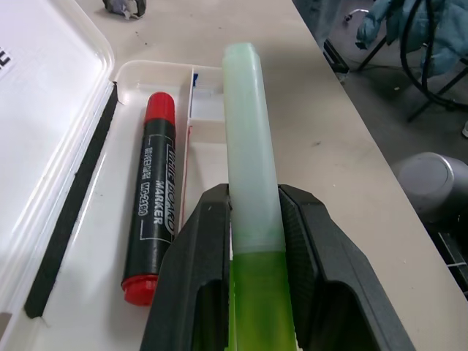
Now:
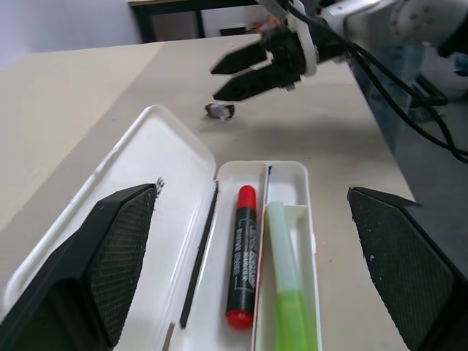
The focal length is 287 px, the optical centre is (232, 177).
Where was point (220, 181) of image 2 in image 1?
[120, 86]
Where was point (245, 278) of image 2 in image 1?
[158, 221]
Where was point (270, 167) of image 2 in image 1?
[195, 75]
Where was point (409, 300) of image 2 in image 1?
on the gripper
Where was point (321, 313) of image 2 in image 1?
hidden
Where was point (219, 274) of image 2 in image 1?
[112, 220]
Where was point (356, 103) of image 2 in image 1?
[297, 26]
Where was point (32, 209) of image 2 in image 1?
out of view
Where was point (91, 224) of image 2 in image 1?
on the gripper
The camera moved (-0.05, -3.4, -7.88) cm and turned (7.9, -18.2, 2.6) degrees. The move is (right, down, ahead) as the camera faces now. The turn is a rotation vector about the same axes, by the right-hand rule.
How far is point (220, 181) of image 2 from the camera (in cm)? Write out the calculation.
In image 1: (120, 86)
Lens distortion: small
Without the rotation = (120, 86) rotated by (-7.9, 18.2, -2.6) degrees = (216, 135)
Parallax in y = 135 - 181 = -46 px
Pixels from centre = 135 - 177 = -42 px
Depth = (focal length * move down - pixels from centre * move ahead) / parallax = (287 * (-3.4) - (-42) * (-7.88)) / (-46) = (-975.8 - 330.96) / (-46) = -1306.76 / (-46) = 28.4 cm
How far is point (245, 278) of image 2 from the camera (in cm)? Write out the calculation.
In image 1: (158, 221)
Lens distortion: small
Without the rotation = (158, 221) rotated by (-7.9, 18.2, -2.6) degrees = (253, 262)
Parallax in y = 262 - 278 = -16 px
Pixels from centre = 262 - 177 = 85 px
Depth = (focal length * move down - pixels from centre * move ahead) / parallax = (287 * (-3.4) - 85 * (-7.88)) / (-16) = (-975.8 - (-669.8)) / (-16) = -306 / (-16) = 19.1 cm
